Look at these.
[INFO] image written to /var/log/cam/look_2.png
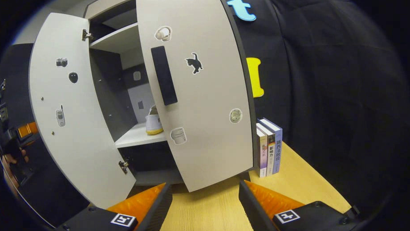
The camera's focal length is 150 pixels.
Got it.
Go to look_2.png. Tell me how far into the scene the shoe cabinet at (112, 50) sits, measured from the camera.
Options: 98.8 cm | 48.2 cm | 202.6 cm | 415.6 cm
48.2 cm
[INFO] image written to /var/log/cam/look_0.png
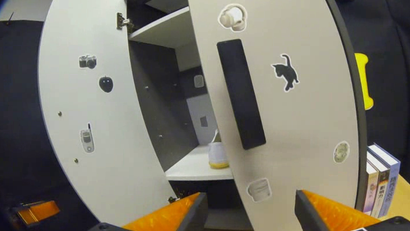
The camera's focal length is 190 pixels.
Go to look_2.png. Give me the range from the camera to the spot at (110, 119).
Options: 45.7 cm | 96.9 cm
45.7 cm
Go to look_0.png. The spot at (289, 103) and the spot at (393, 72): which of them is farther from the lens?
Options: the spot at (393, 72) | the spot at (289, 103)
the spot at (393, 72)
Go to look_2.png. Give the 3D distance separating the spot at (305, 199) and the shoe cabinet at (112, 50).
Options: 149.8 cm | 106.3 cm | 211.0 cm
106.3 cm
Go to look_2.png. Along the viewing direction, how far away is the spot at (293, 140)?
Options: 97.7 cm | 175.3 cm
97.7 cm
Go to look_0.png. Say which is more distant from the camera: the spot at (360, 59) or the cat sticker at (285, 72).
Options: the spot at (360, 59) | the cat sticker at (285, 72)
the spot at (360, 59)
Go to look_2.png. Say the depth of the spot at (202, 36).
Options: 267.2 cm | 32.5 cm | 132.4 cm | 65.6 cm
32.5 cm
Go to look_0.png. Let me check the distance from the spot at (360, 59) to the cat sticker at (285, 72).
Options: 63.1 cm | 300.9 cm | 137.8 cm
63.1 cm
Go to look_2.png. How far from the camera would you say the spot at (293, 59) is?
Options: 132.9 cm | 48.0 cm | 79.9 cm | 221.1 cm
79.9 cm
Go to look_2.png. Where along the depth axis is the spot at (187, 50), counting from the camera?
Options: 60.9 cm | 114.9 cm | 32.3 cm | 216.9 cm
32.3 cm
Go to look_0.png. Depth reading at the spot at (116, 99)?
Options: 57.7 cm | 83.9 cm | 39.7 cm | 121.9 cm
39.7 cm
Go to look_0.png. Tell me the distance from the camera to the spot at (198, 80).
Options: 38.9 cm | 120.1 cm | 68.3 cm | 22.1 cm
68.3 cm
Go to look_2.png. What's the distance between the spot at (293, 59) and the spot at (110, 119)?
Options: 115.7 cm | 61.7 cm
115.7 cm
